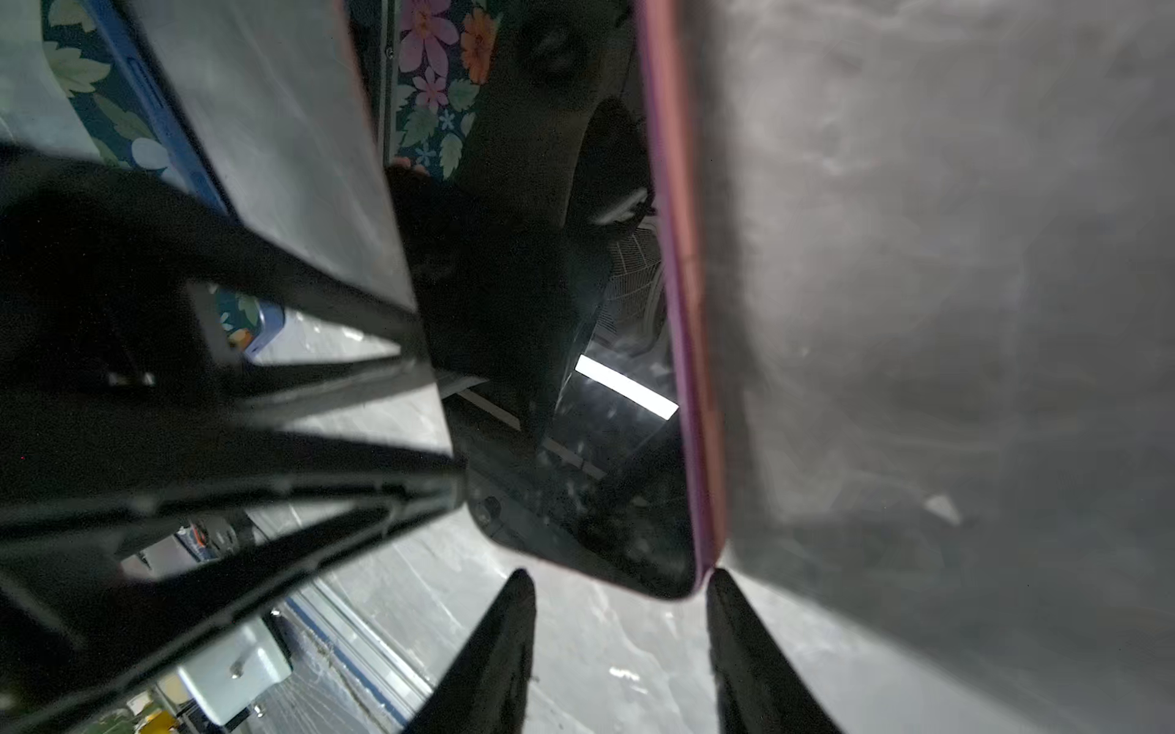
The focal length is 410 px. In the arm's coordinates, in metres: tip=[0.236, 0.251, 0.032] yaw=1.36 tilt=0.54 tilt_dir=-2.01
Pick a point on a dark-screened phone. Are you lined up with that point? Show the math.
Dark-screened phone: at (604, 496)
Spot straight below the gripper: (640, 539)
Gap right in the image ≈ -0.011 m
Gap up in the image ≈ 0.009 m
Image right, in the arm's axes = (cos(yaw), sin(yaw)) = (cos(1.36), sin(1.36)) = (0.209, 0.978)
Image up, in the arm's axes = (-sin(yaw), cos(yaw)) = (-0.978, 0.209)
Move = gap right · image right + gap up · image up = -0.011 · (0.209, 0.978) + 0.009 · (-0.978, 0.209) = (-0.011, -0.009) m
Goal = tip + move = (0.236, 0.251) + (-0.011, -0.009) = (0.225, 0.242) m
Length of the move = √((-0.011)² + (-0.009)²) = 0.014 m
Lined up (within 0.02 m)? 0.014 < 0.02, so yes
